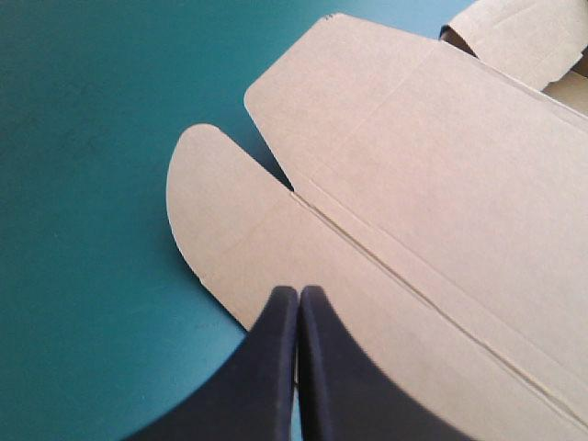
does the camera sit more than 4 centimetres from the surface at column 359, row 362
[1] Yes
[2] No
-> 1
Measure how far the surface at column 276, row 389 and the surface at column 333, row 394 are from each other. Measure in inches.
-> 0.4 inches
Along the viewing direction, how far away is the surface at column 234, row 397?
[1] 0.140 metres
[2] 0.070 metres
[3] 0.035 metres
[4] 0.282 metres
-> 2
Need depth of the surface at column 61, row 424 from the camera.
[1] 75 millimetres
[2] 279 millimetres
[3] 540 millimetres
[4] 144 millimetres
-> 2
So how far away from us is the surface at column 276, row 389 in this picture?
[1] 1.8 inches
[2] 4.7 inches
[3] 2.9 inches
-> 3
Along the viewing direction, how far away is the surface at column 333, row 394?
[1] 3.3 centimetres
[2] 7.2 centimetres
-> 2
